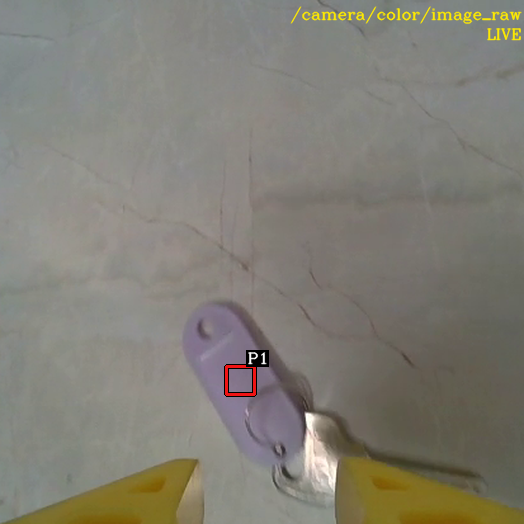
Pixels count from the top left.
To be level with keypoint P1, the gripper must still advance 5 centimetres.
